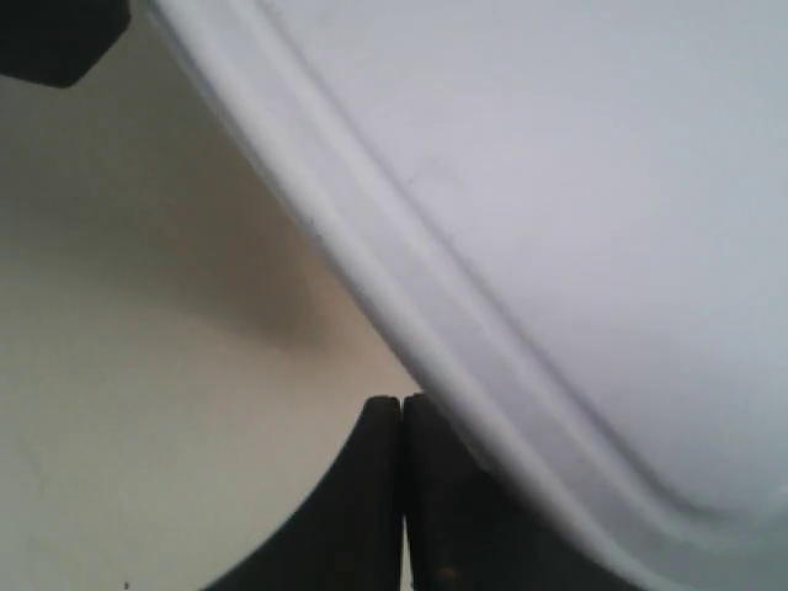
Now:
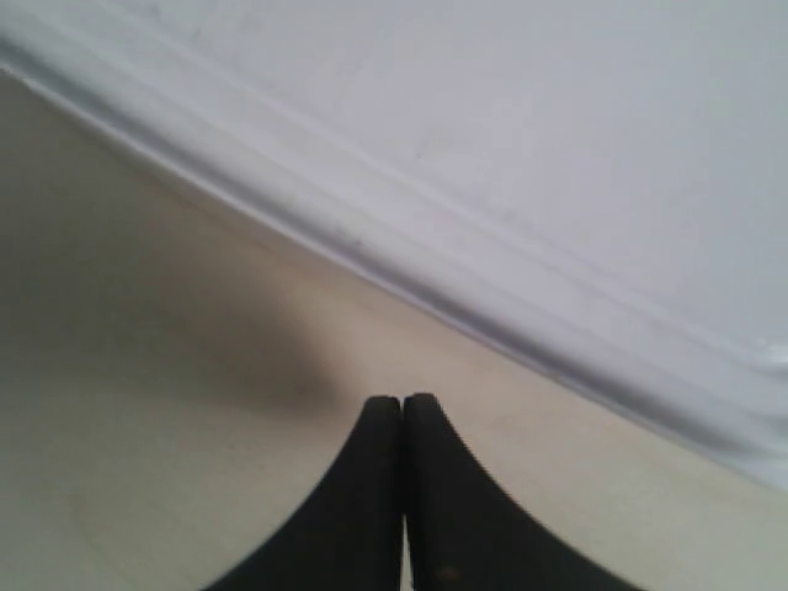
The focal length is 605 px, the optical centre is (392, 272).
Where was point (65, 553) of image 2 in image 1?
out of view
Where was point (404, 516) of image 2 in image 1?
on the gripper
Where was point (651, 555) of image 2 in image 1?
out of view
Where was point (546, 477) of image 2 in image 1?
out of view
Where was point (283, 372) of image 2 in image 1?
out of view
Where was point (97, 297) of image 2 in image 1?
out of view
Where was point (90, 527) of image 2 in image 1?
out of view
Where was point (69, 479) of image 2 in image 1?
out of view
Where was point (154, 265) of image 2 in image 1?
out of view
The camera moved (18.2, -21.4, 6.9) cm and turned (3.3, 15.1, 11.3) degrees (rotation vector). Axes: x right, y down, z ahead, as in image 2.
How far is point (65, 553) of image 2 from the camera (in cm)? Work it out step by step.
Same point in image 1: out of view, so can't triangulate
Depth by eye ≈ 13.3 cm
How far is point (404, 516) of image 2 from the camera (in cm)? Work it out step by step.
Same point in image 1: it moves with the camera, so can't triangulate
Depth by eye ≈ 10.5 cm
